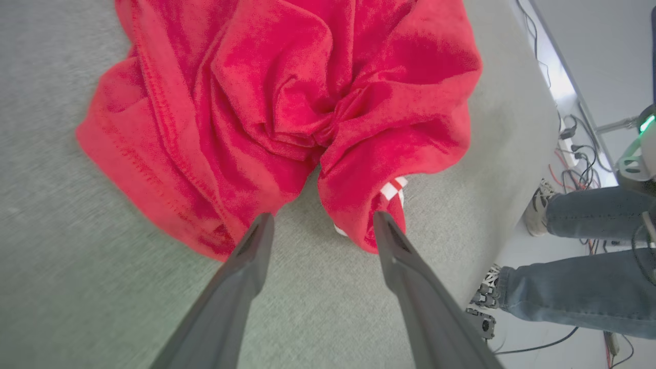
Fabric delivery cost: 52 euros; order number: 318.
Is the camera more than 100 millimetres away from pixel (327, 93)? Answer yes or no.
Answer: Yes
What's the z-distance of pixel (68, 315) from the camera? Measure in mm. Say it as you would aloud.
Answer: One hundred twenty-four millimetres
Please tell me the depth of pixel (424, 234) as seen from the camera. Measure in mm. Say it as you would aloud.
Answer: Two hundred forty-one millimetres
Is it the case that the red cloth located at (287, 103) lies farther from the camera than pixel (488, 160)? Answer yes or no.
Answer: No
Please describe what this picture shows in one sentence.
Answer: A crumpled red cloth lies on a grey surface in front of two dark gripper fingers, while the legs of a person in jeans and some cables are visible at the right.
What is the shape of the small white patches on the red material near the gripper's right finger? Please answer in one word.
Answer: Square
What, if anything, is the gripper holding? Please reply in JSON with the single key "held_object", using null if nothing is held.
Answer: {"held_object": null}
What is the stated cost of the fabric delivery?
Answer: The fabric delivery costs 52 euros.
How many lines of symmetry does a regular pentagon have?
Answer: Five lines of symmetry
